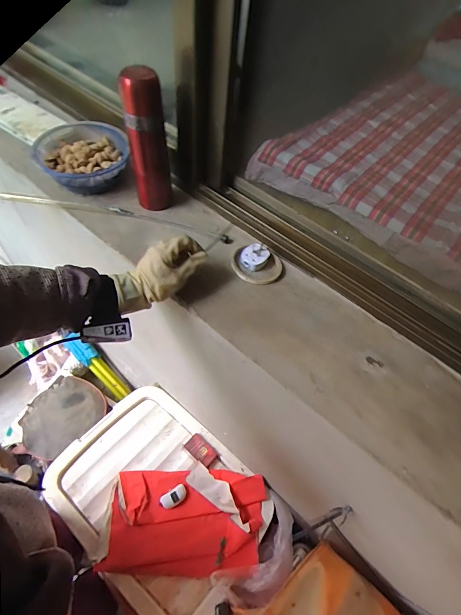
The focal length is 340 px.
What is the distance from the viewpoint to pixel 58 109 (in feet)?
2.711

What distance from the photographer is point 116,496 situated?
880mm

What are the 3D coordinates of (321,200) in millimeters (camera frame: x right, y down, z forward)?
(427, -499, 1590)

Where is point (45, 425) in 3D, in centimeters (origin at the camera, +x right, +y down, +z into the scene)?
(-64.3, 40.9, 117.7)

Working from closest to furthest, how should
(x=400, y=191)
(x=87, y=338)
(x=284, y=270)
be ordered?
(x=87, y=338), (x=284, y=270), (x=400, y=191)

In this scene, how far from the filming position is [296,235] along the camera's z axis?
0.649m

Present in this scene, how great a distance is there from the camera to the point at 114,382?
4.324 ft

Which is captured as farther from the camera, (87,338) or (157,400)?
(157,400)

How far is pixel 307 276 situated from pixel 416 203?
1219 mm

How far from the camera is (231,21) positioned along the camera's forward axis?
455 millimetres

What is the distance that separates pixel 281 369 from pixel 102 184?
1.594 feet

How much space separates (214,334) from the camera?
1.839 feet

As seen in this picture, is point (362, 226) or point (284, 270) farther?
point (362, 226)

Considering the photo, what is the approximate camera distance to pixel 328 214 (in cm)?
163.1

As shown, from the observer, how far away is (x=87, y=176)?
63.1 centimetres

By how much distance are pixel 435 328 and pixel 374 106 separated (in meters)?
1.946

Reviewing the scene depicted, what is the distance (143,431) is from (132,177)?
70.9cm

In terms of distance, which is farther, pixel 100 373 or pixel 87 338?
pixel 100 373

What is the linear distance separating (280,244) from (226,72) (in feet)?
0.950

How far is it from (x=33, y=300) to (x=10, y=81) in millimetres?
835

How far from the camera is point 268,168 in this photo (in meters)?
1.645

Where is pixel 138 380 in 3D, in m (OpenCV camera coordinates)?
(-0.341, 0.271, 1.263)

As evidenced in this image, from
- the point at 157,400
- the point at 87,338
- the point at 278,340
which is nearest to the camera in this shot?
the point at 87,338
